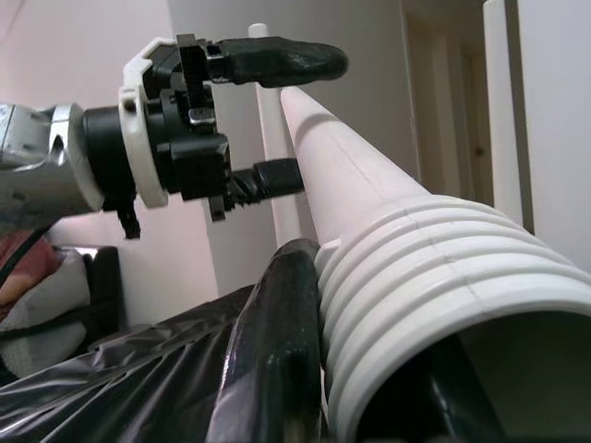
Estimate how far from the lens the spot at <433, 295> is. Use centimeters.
Its depth is about 6.2 cm.
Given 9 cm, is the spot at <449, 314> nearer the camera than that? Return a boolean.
True
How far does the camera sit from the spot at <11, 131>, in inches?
Somewhere near 6.4 in.
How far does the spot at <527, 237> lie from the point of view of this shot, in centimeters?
Roughly 6.8 cm from the viewpoint.
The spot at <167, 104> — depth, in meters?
Maybe 0.169 m.
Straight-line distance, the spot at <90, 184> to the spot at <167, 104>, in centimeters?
About 5.5 cm.
